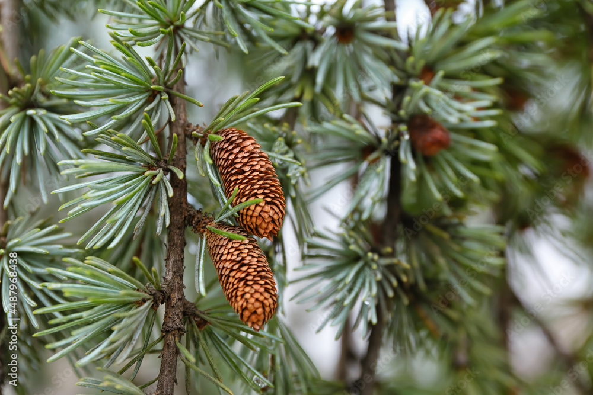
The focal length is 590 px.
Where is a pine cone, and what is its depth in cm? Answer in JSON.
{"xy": [249, 182], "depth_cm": 21.6}
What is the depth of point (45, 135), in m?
0.270
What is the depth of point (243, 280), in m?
0.205
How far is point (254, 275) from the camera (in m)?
0.206
